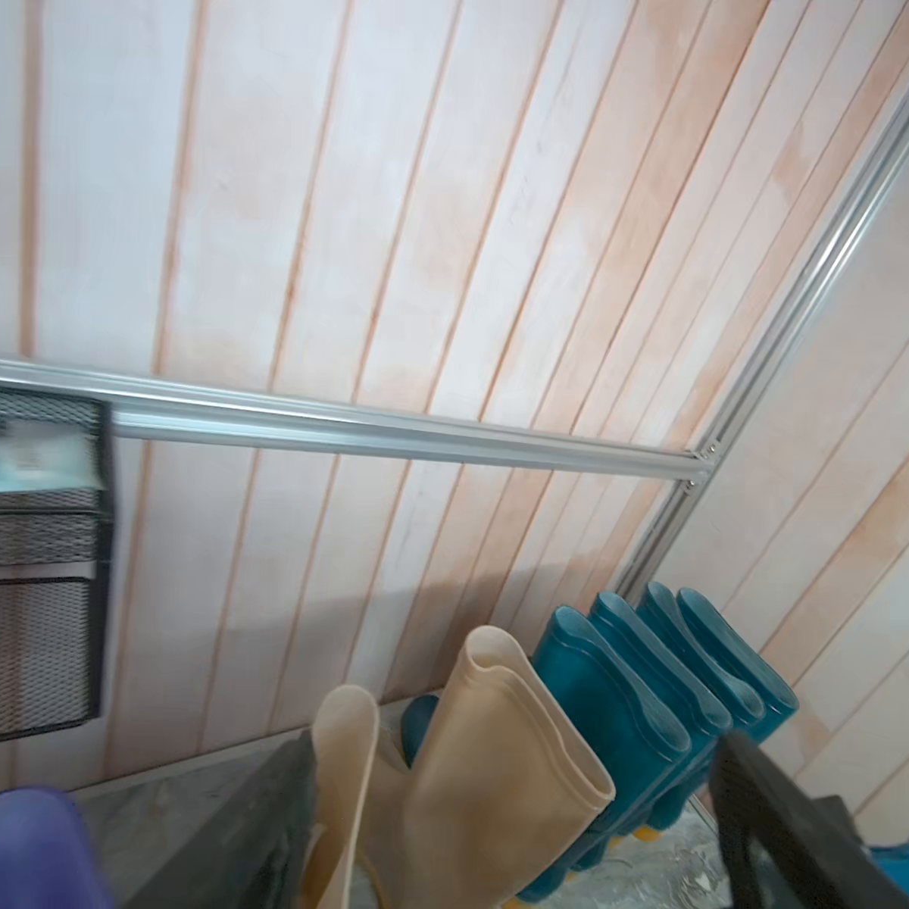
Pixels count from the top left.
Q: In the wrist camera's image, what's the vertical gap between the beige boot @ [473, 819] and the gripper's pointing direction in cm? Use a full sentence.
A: In end-effector coordinates, the vertical delta from the gripper's pointing axis to the beige boot @ [473, 819] is 30.4 centimeters down.
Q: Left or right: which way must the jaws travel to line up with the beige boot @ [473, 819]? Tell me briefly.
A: Measured against the claw, the beige boot @ [473, 819] lies left.
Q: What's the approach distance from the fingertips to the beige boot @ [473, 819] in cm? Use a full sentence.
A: To be level with the beige boot @ [473, 819], the gripper must still advance 16.5 centimeters.
